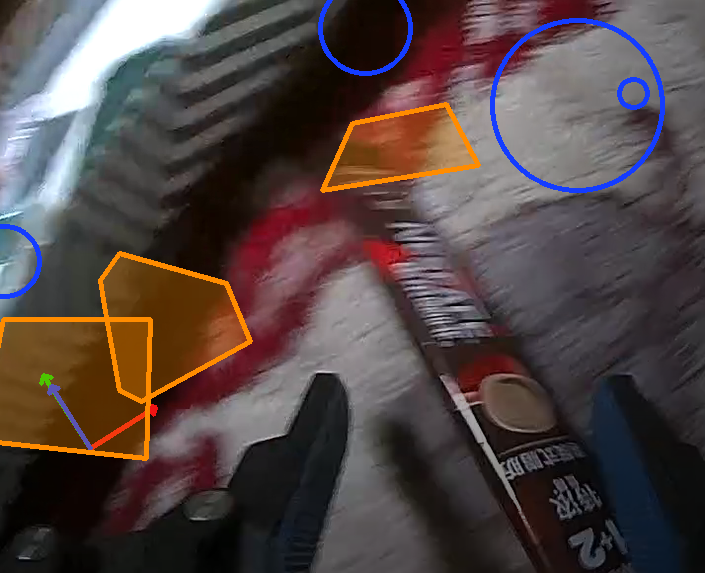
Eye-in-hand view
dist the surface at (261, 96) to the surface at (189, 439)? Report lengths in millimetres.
approx. 112 millimeters

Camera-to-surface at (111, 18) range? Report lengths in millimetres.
approx. 310 millimeters

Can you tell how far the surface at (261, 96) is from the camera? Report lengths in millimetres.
approx. 191 millimeters

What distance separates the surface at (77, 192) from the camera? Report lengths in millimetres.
approx. 169 millimeters

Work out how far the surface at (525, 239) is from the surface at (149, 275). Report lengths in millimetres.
approx. 128 millimeters

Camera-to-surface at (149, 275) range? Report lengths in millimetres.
approx. 203 millimeters

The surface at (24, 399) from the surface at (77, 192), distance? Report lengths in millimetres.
approx. 77 millimeters

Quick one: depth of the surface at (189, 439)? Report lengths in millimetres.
approx. 188 millimeters

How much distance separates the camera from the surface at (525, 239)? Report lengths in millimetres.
approx. 139 millimeters

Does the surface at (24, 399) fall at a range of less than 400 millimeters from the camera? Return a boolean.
true

